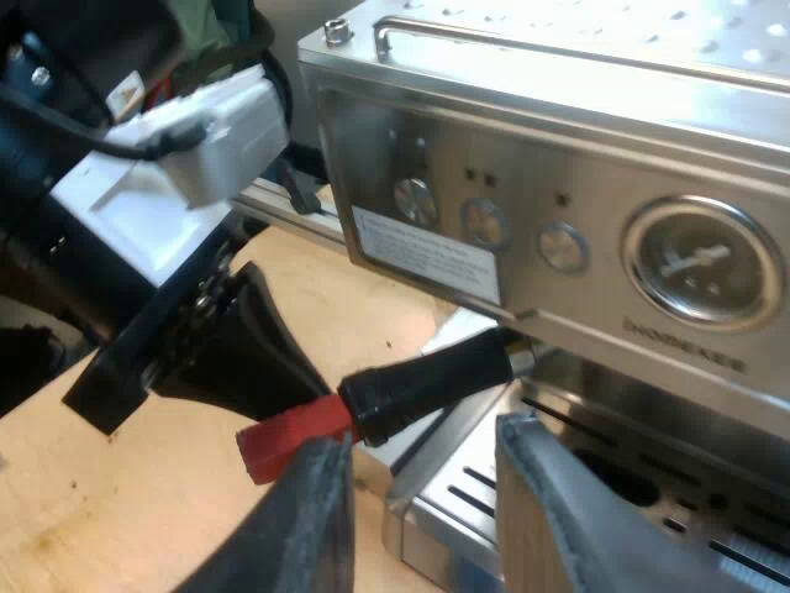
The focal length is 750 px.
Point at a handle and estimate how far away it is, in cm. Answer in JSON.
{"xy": [385, 398], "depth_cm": 33.6}
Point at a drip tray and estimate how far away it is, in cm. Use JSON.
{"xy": [720, 503], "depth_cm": 40.9}
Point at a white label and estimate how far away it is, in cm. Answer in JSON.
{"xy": [462, 266], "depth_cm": 28.5}
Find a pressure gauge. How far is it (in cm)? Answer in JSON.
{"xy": [704, 262], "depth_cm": 21.4}
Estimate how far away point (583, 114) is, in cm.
21.1
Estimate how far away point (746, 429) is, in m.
0.401
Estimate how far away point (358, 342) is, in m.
0.631
